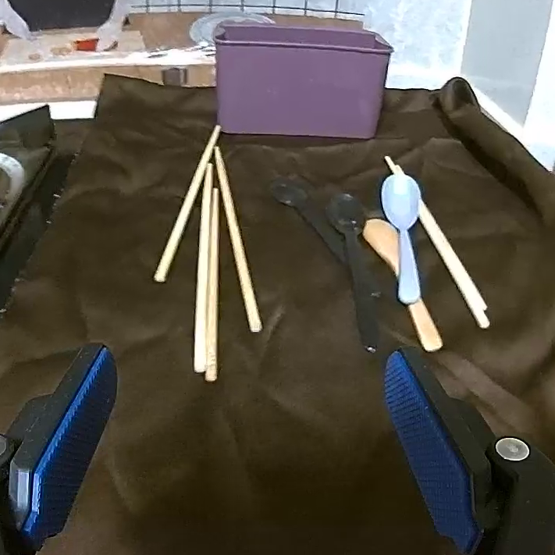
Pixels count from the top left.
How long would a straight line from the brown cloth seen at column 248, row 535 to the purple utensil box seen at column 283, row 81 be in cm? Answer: 41.6
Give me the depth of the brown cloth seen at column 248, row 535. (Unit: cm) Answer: 18.2
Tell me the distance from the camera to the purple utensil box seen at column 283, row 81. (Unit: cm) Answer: 48.2
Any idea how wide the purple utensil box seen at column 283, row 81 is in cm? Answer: 17.7
